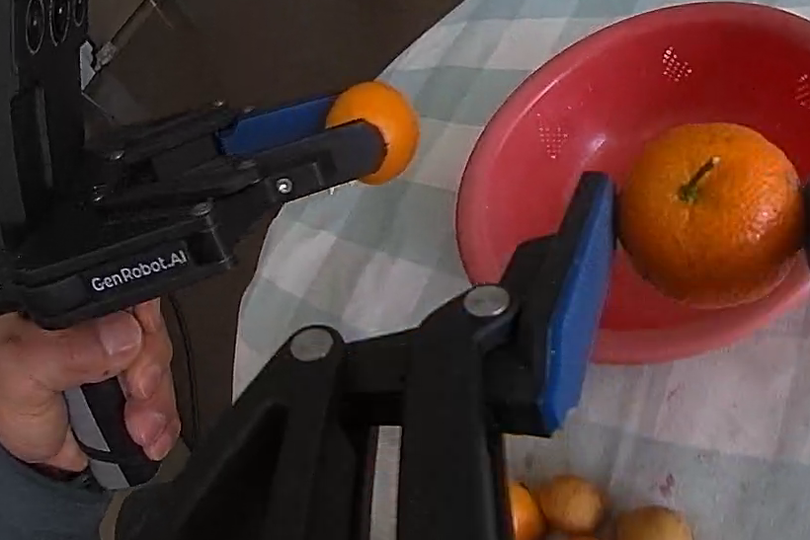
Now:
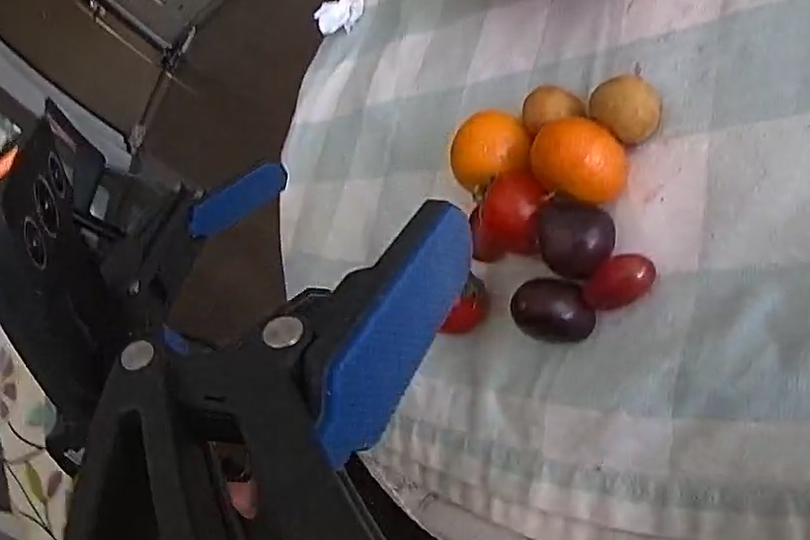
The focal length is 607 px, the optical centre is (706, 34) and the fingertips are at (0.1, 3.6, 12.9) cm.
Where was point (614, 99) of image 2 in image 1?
out of view
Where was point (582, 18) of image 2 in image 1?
[612, 376]
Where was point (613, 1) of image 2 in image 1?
[653, 376]
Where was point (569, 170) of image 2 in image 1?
out of view
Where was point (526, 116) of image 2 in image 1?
[545, 503]
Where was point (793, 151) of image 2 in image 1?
out of view
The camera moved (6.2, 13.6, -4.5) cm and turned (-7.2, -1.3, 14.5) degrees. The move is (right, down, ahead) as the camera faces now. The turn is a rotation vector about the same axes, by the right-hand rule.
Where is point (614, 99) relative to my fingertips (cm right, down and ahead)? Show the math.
Match in image 1: out of view, so can't triangulate
Depth by eye ≈ 22.8 cm
Right of the camera = (x - centre x) * depth / focal length = (614 - 706) * 22.8 / 607 = -3.5 cm
Down from the camera = (y - centre y) * depth / focal length = (99 - 34) * 22.8 / 607 = 2.4 cm
Offset = (right, down, depth) - fingertips = (-3.5, 2.4, 22.8) - (0.1, 3.6, 12.9) = (-3.6, -1.2, 9.9) cm
Between the fingers? no
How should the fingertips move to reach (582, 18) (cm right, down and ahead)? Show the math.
Match in image 1: (612, 376)
Lens distortion: too large to triangulate
Depth by eye ≈ 30.3 cm
Right of the camera = (x - centre x) * depth / focal length = (582 - 706) * 30.3 / 607 = -6.2 cm
Down from the camera = (y - centre y) * depth / focal length = (18 - 34) * 30.3 / 607 = -0.8 cm
Offset = (right, down, depth) - fingertips = (-6.2, -0.8, 30.3) - (0.1, 3.6, 12.9) = (-6.3, -4.4, 17.4) cm
Between the fingers? no
